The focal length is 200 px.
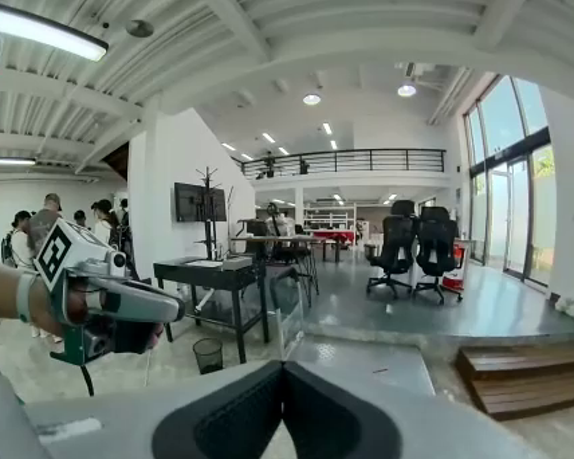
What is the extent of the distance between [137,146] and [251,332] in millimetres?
3111

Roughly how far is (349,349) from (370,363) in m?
0.217

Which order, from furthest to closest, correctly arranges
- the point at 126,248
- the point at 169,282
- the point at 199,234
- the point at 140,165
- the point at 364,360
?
the point at 199,234
the point at 140,165
the point at 126,248
the point at 169,282
the point at 364,360

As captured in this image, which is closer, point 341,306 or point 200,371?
point 200,371

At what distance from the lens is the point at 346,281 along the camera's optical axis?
2998mm

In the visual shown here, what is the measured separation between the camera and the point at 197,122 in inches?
147.92

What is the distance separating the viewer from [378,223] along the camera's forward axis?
7186 millimetres

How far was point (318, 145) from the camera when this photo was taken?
23.881 feet

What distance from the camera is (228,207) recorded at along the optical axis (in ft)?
14.952

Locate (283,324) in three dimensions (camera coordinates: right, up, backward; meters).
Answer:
(-0.021, -0.597, -1.192)

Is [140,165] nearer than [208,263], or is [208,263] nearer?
[208,263]

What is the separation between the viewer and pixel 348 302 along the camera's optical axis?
212.8 cm

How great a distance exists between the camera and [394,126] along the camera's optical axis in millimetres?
6240

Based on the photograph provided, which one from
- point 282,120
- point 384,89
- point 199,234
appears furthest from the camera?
point 282,120

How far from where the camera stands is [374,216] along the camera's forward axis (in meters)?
7.244

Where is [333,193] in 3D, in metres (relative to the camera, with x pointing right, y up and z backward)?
(1.691, 1.326, -7.437)

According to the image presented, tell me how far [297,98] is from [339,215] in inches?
171.70

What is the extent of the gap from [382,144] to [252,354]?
7.261 m

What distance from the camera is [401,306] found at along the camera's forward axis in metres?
1.929

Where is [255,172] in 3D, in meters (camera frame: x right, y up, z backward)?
(-1.238, 2.280, -8.046)

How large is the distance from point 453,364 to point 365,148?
686.9 centimetres

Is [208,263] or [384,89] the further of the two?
[384,89]

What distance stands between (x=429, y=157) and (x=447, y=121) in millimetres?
1363
